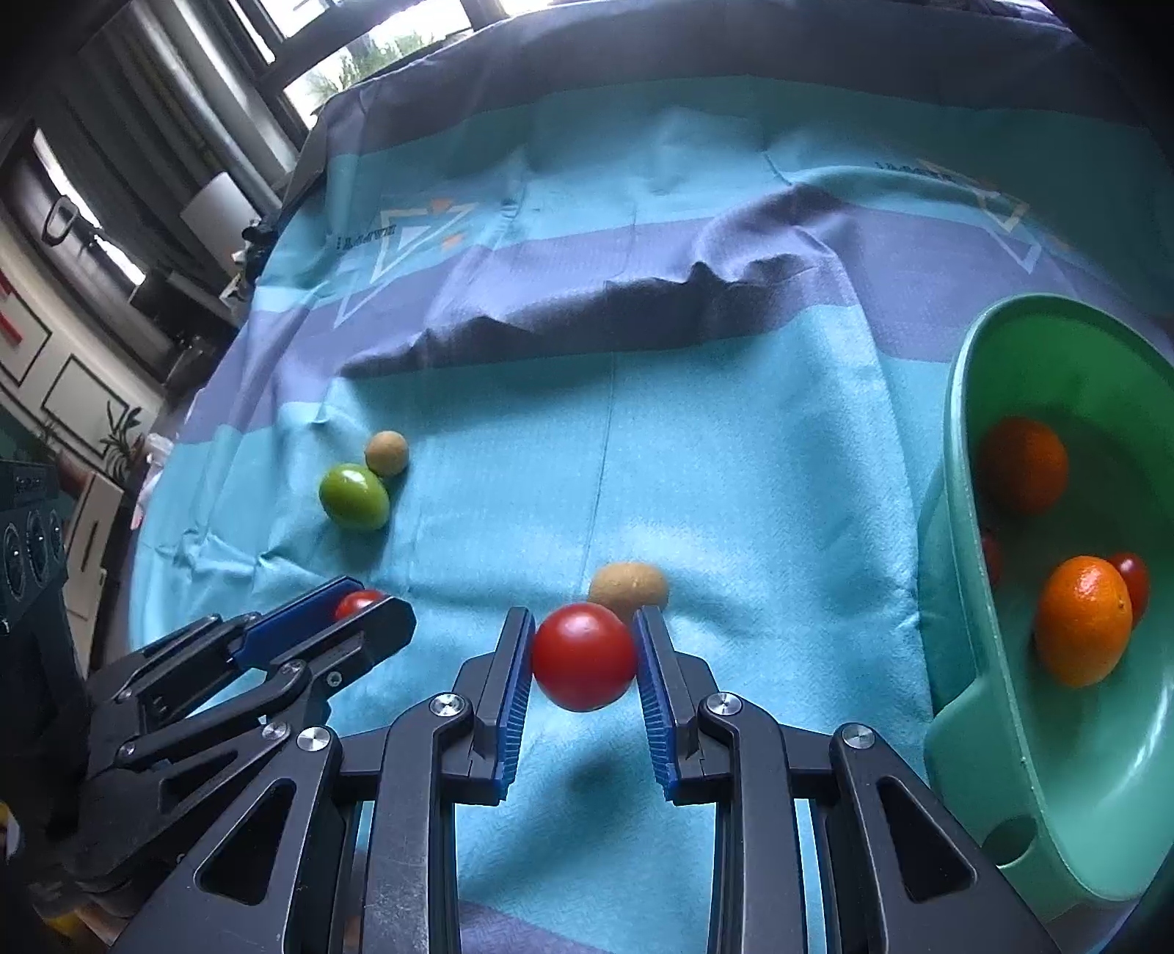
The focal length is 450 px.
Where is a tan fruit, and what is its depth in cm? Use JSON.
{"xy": [628, 587], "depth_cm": 14.5}
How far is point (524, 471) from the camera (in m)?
0.211
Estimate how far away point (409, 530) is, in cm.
21.2
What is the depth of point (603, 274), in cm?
26.2
